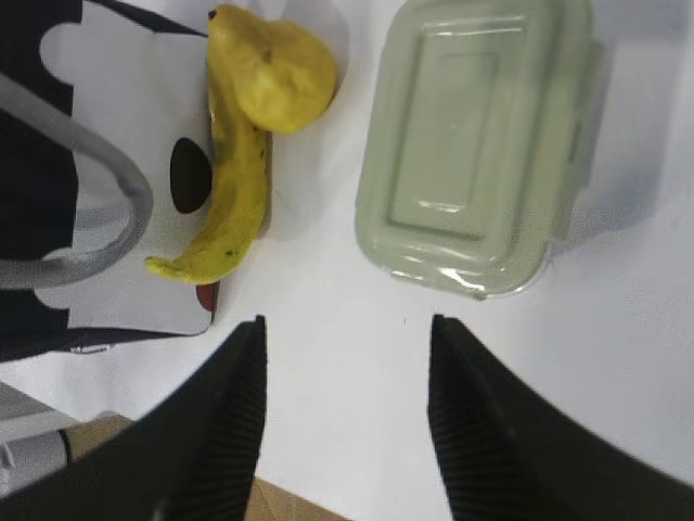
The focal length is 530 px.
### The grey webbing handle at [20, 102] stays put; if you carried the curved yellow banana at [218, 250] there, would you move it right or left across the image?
left

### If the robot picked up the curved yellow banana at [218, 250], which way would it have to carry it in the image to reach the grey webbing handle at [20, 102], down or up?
up

